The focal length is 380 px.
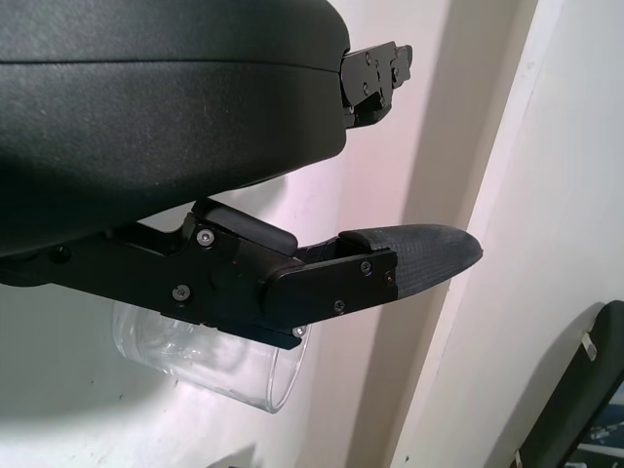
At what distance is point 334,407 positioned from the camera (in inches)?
32.85

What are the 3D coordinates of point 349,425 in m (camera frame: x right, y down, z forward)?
(0.086, 0.439, 0.855)

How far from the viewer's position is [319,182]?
1.417 feet

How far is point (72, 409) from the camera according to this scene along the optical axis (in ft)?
0.536

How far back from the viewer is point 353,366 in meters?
0.768

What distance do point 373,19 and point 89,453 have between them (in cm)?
49.7

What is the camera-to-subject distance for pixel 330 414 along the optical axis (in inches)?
33.44

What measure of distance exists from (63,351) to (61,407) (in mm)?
28

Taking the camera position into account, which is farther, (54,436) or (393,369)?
(393,369)

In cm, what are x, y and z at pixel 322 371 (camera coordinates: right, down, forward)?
(2.3, 29.6, 79.8)

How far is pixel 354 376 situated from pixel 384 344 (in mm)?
111

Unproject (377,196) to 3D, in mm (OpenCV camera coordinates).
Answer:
(101, -52, 584)

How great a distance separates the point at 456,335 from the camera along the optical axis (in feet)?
2.168

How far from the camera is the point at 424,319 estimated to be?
2.194ft

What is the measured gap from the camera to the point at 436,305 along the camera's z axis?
596mm

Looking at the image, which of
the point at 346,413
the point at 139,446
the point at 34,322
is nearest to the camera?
the point at 34,322

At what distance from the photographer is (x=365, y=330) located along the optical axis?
730 millimetres

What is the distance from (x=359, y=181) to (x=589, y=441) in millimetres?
532

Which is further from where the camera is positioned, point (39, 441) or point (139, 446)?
point (139, 446)

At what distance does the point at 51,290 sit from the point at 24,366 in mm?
28

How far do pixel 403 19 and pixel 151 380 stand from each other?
1.534ft

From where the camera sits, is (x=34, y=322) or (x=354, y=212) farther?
(x=354, y=212)

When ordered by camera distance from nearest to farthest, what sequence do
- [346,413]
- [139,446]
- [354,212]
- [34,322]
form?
[34,322], [139,446], [354,212], [346,413]
